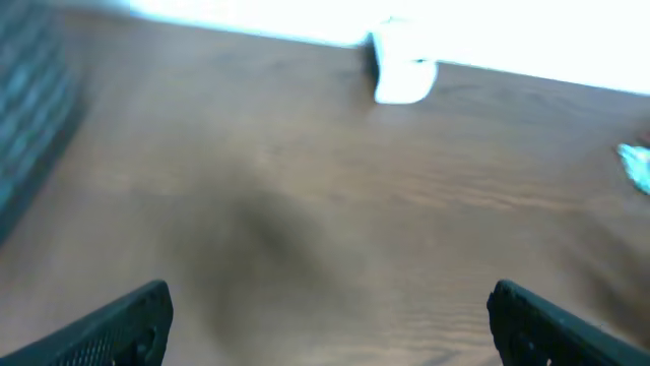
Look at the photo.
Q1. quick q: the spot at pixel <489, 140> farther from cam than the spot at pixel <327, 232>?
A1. yep

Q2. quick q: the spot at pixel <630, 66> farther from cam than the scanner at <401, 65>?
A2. yep

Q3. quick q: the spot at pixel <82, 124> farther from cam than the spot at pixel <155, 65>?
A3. nope

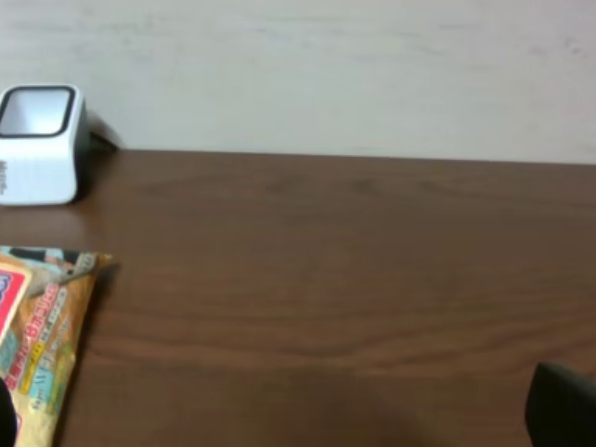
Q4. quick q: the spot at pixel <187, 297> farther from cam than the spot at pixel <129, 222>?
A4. nope

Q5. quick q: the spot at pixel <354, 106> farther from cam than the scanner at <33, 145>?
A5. yep

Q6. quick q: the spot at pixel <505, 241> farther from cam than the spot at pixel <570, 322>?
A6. yep

